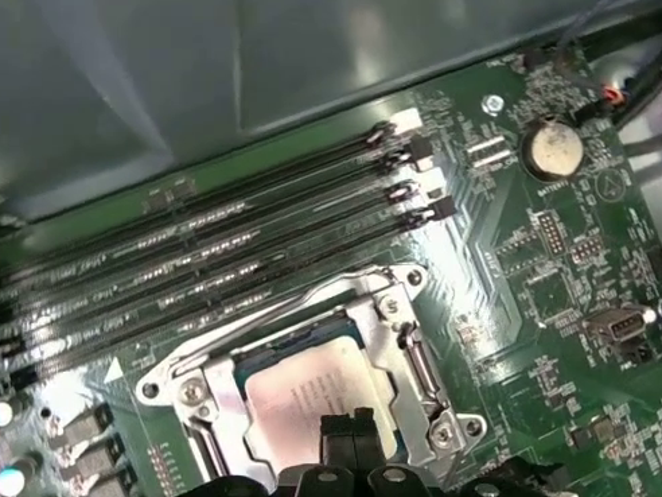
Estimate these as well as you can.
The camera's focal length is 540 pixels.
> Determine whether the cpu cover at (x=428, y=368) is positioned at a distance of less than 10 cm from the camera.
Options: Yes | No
No
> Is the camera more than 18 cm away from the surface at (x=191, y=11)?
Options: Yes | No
No
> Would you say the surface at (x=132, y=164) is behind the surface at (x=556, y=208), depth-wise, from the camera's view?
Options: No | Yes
No
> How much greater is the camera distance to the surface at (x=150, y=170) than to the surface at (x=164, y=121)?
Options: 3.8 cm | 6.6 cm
3.8 cm
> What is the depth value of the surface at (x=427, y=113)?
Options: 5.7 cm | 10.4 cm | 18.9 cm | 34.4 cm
18.9 cm
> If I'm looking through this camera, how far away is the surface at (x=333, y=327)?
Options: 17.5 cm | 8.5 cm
17.5 cm
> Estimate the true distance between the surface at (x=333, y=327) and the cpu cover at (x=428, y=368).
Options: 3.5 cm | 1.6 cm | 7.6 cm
3.5 cm
